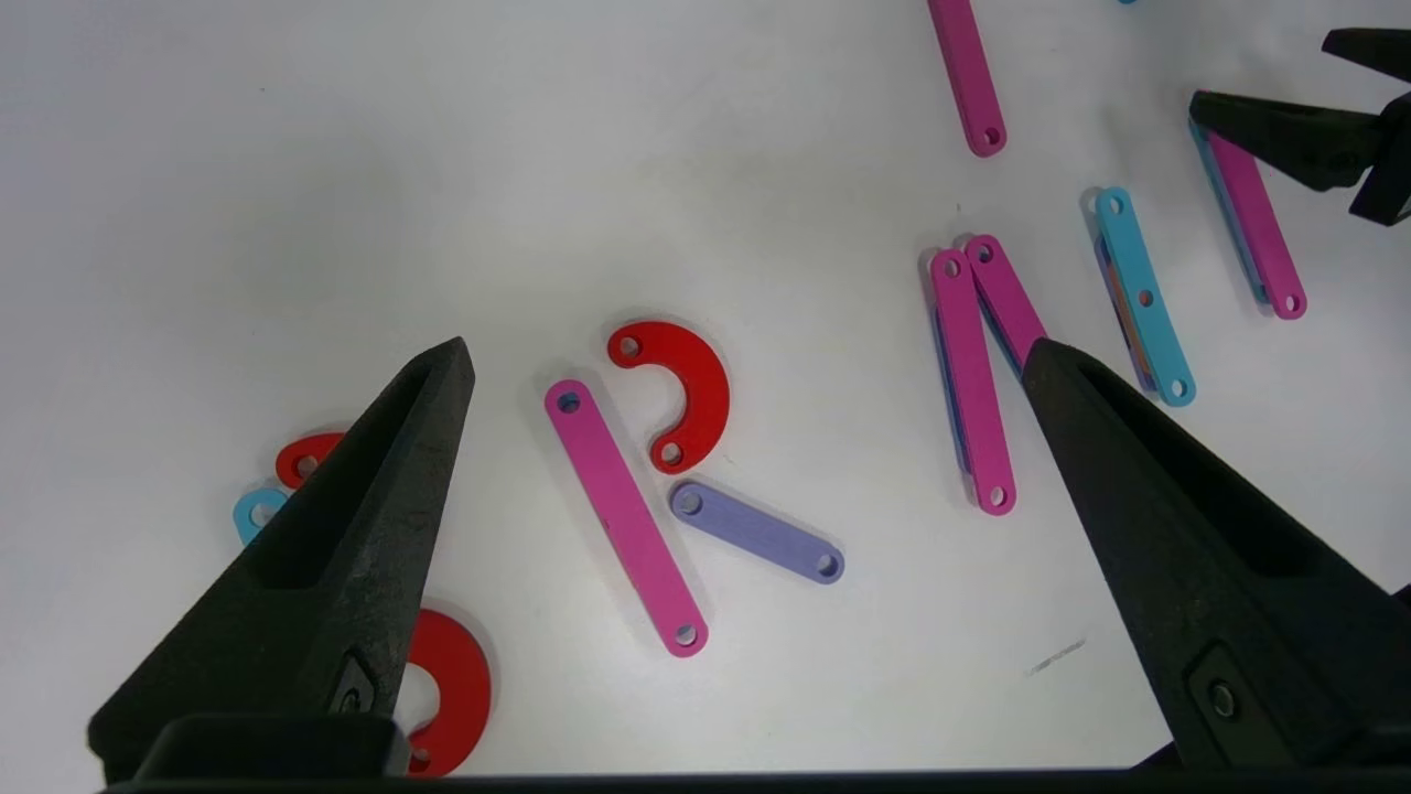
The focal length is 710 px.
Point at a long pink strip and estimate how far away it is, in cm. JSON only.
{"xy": [957, 307], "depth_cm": 33.9}
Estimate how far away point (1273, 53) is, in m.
0.40
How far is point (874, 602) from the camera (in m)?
0.34
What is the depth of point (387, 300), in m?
0.30
